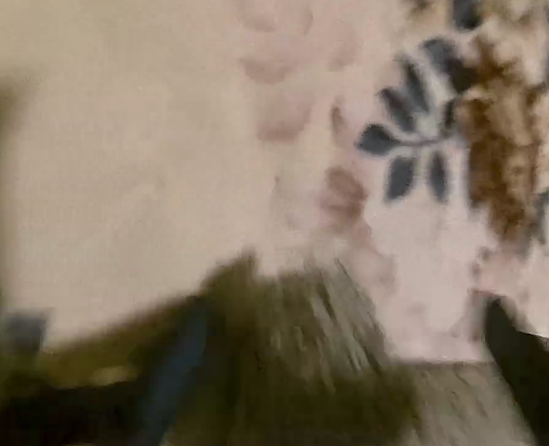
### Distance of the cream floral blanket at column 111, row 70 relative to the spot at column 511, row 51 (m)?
about 0.276 metres

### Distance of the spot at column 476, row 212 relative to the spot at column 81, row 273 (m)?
about 0.213 metres

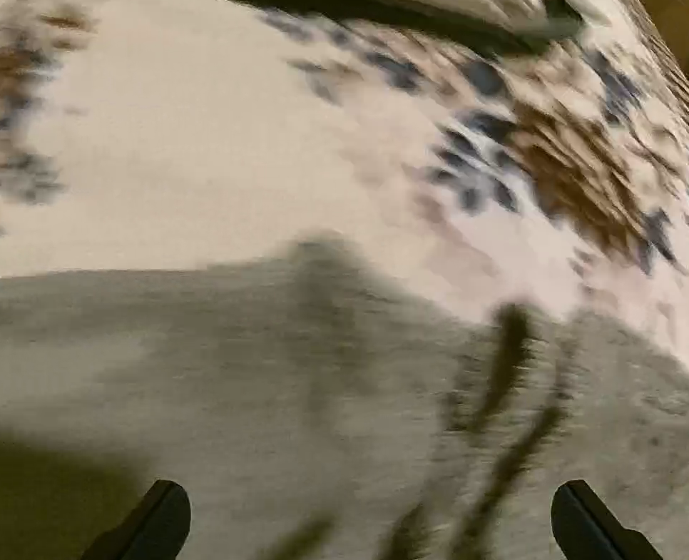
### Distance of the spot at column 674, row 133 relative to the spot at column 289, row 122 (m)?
about 0.440 metres

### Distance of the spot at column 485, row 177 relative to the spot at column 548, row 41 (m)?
about 0.175 metres

